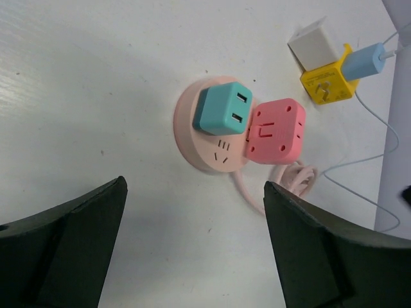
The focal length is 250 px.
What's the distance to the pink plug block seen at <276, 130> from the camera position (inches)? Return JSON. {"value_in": 9.8}
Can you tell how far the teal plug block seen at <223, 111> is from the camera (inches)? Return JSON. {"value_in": 8.1}
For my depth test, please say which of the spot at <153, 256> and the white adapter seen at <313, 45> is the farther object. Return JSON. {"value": "white adapter seen at <313, 45>"}
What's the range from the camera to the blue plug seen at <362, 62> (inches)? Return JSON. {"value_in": 12.9}
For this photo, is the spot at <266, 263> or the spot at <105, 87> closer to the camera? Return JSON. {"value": "spot at <105, 87>"}
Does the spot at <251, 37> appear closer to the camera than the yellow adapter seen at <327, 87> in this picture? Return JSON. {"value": true}
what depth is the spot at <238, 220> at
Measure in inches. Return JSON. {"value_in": 12.6}
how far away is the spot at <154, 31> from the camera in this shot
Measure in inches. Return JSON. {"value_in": 9.4}
